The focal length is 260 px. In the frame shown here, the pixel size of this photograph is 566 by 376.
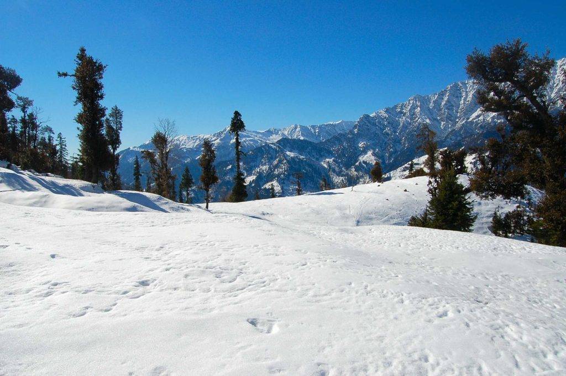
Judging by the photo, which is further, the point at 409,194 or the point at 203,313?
the point at 409,194

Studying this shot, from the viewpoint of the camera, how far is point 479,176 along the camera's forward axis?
2298cm

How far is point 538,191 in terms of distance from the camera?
3378 cm

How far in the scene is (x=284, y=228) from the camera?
16.8 meters

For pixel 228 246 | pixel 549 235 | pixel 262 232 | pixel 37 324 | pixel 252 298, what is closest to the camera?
pixel 37 324

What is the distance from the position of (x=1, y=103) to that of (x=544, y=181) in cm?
5943

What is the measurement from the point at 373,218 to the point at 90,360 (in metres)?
30.4

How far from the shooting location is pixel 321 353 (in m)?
4.44

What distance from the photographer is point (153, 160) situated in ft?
122

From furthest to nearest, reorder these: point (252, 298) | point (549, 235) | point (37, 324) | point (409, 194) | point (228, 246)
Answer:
point (409, 194), point (549, 235), point (228, 246), point (252, 298), point (37, 324)

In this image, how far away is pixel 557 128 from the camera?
1831 centimetres

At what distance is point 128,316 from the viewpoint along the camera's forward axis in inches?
195

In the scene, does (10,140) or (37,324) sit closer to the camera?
(37,324)

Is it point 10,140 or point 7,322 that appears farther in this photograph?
point 10,140

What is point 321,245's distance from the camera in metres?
12.9

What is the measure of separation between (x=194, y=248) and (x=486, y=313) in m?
9.62

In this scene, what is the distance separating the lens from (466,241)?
16.4 meters

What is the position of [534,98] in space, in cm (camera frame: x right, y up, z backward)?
(1921, 681, -1952)

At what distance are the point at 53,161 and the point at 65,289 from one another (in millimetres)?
53653

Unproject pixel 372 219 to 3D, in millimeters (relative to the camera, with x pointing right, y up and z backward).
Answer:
(10753, -3772, -30547)

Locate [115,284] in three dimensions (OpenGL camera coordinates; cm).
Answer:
(-419, -240, -638)

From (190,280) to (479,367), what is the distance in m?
6.60

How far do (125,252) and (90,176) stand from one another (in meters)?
27.2
